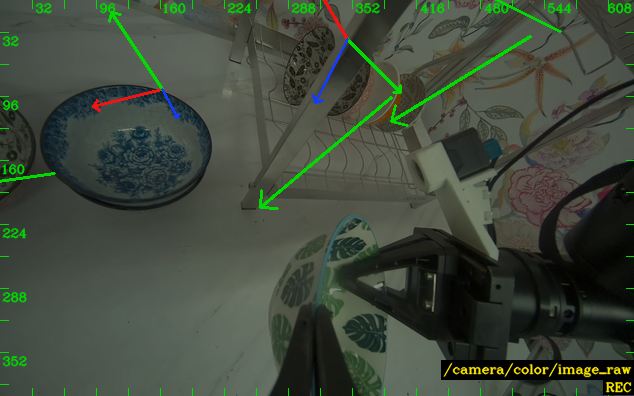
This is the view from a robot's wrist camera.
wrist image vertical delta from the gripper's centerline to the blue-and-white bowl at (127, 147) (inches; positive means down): -0.9
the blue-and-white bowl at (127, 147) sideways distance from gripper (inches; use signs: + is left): 7.6
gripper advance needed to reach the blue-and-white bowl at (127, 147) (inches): 6.4
